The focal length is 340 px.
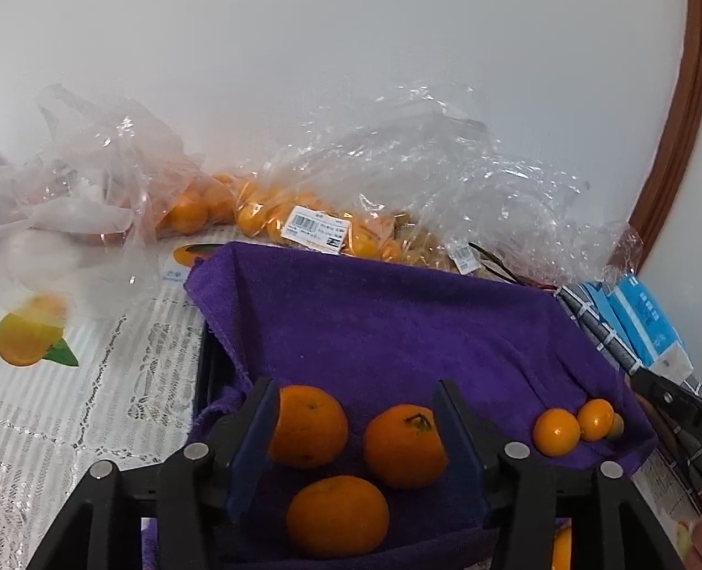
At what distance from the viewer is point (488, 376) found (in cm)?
24.0

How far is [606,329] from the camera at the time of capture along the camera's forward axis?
0.896ft

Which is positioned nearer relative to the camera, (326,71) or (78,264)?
(78,264)

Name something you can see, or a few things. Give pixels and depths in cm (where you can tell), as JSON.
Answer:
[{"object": "worktop", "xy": [30, 412]}, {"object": "purple towel", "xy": [394, 323], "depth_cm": 26.3}, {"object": "white wall", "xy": [362, 52], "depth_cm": 32.1}]

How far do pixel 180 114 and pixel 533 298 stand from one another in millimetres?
437

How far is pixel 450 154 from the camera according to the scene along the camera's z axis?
383 millimetres

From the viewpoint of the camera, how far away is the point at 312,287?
0.247 meters

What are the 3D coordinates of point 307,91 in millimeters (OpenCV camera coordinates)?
(-49, -218, 336)

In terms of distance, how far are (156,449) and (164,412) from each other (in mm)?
23

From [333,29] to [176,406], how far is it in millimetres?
386

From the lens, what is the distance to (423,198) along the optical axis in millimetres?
372

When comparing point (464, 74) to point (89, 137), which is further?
point (464, 74)

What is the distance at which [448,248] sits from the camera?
13.41 inches

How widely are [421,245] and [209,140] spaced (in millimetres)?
266

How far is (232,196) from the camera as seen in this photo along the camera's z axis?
1.050 ft

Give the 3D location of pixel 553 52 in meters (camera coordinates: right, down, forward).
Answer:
(0.286, -0.339, 0.336)

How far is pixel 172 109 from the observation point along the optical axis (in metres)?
0.311

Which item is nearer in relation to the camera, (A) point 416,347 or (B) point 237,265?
(B) point 237,265
